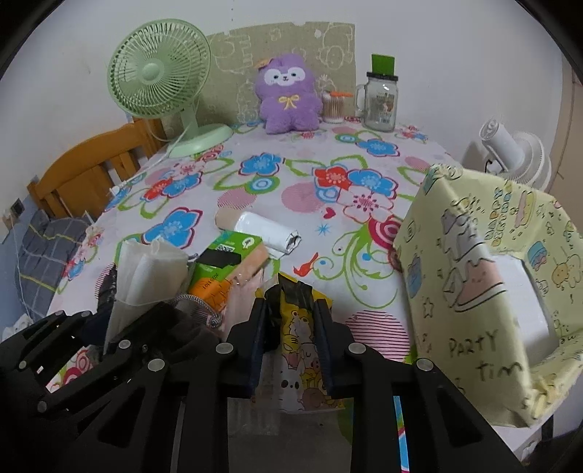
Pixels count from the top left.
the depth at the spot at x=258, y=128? 490 millimeters
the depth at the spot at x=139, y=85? 256 millimeters
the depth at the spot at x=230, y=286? 166 millimeters
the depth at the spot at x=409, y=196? 259 millimeters
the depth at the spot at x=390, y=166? 316 millimeters
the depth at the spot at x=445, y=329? 95 millimeters
